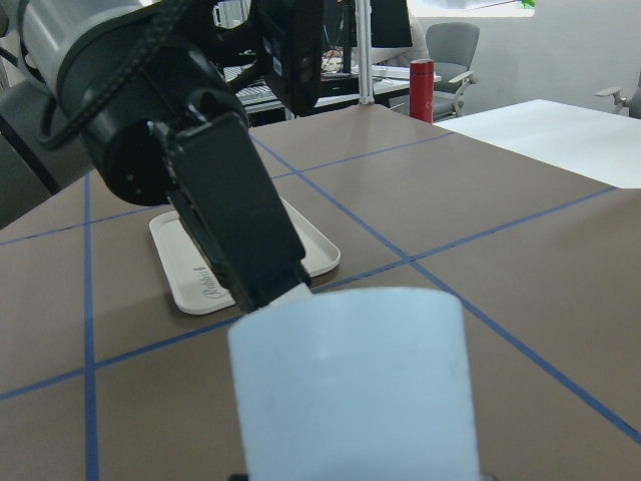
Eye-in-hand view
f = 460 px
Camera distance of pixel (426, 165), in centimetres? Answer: 90.6
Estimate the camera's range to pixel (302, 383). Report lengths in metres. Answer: 0.120
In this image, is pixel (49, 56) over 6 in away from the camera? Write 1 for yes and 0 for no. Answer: 1
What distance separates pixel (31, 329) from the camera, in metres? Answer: 0.559
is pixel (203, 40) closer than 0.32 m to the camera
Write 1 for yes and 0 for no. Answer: 1
